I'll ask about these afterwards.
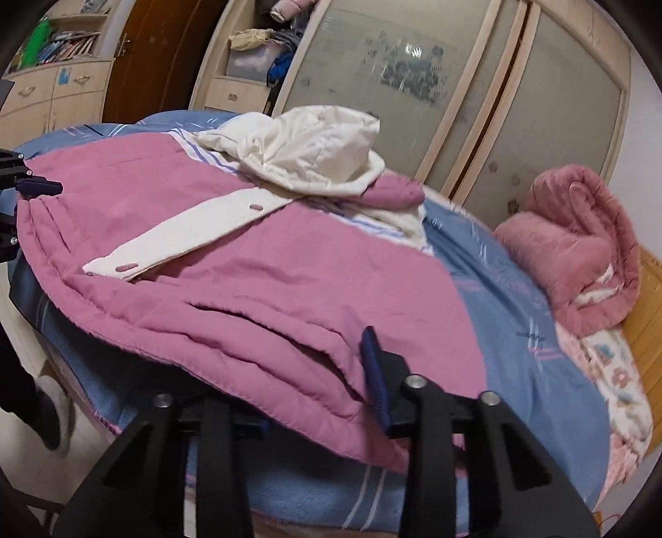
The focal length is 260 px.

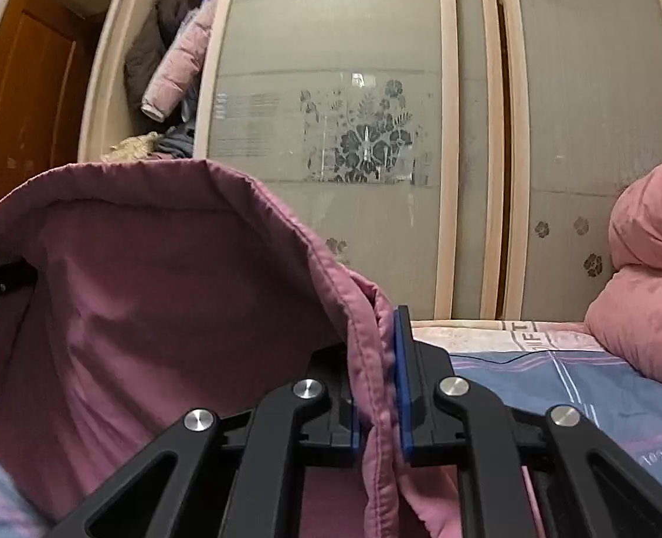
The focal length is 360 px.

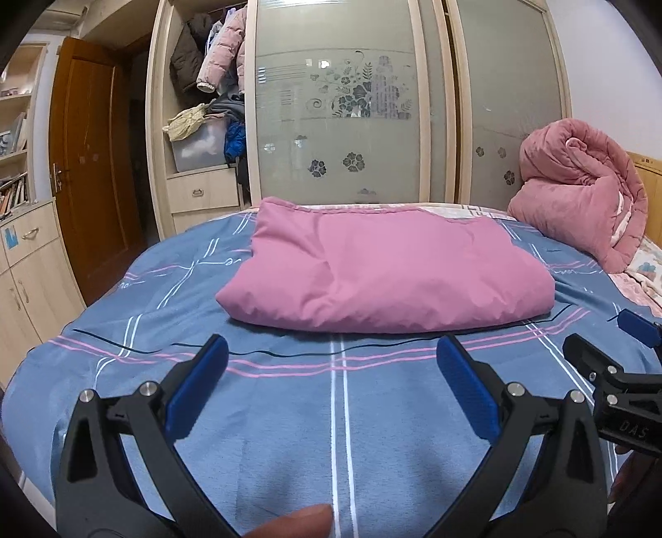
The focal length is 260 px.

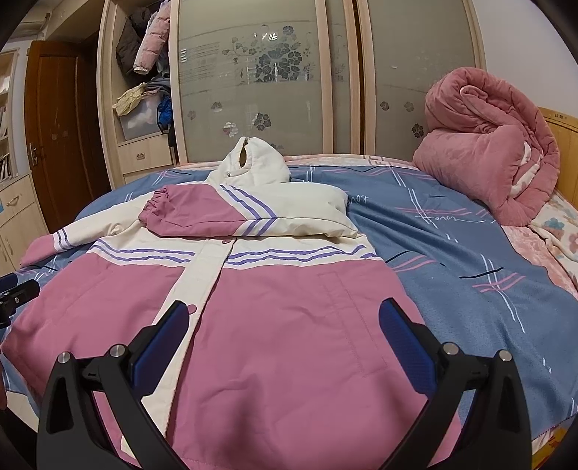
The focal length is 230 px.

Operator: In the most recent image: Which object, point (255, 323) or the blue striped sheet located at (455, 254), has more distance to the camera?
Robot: The blue striped sheet located at (455, 254) is the more distant one.
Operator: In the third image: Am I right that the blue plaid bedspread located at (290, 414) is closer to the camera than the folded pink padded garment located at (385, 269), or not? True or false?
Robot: True.
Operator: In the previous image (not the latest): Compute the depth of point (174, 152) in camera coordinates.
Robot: 1074 millimeters from the camera.
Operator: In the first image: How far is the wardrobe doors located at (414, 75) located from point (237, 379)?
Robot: Best guess: 1288 millimeters.
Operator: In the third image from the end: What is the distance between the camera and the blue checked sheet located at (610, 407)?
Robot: The depth is 438 millimeters.
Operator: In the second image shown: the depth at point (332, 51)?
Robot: Estimated at 966 millimeters.
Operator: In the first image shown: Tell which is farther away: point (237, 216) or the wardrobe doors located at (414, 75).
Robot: Probably the wardrobe doors located at (414, 75).
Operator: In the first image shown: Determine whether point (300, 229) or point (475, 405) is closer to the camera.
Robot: The closer one is point (475, 405).
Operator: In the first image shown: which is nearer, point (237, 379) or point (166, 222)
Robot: Looks like point (237, 379).
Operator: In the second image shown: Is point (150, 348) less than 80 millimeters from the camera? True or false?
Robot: False.
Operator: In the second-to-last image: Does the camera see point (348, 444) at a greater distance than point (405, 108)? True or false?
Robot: False.
